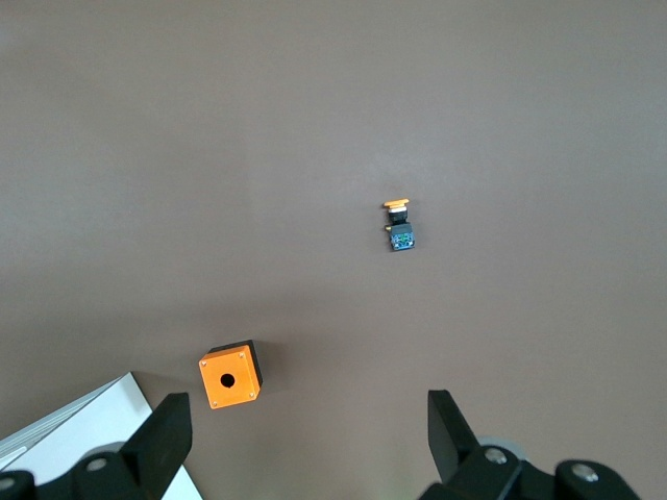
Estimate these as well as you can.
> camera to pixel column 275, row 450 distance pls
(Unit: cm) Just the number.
67.3
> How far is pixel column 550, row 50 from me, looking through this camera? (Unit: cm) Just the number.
62.2
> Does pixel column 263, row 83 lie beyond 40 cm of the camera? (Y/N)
Y
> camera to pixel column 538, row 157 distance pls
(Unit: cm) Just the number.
63.5
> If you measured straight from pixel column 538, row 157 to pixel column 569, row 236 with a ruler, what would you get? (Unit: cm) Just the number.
13.7
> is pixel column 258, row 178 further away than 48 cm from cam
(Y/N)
Y
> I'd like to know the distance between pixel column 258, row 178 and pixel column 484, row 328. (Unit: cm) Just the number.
43.7
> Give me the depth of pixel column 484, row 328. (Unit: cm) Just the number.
65.6
